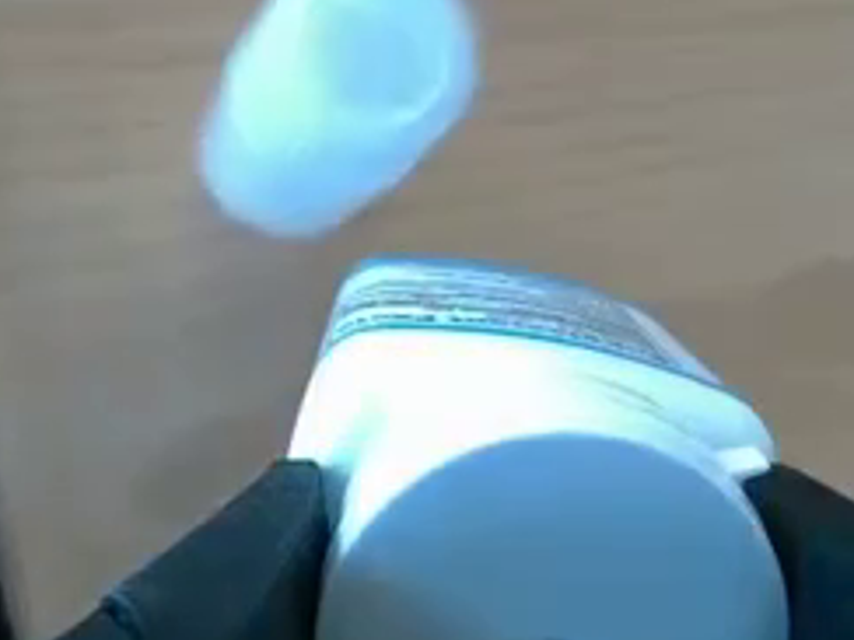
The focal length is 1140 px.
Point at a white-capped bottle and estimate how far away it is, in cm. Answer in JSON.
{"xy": [537, 557], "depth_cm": 8.9}
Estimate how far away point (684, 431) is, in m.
0.10
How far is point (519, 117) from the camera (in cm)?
23.7
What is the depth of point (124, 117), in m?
0.21
